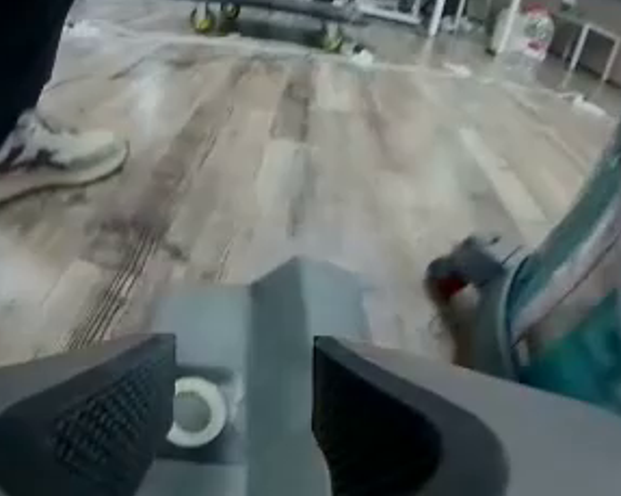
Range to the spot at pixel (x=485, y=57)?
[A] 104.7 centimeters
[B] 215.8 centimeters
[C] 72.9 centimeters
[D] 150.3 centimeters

[B] 215.8 centimeters

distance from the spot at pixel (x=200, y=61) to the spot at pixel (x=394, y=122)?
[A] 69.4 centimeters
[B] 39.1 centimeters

[A] 69.4 centimeters

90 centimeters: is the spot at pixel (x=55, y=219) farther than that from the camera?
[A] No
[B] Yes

[A] No

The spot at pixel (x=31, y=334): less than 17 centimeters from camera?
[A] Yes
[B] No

[B] No

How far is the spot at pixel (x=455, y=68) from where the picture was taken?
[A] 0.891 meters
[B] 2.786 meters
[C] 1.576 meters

[C] 1.576 meters

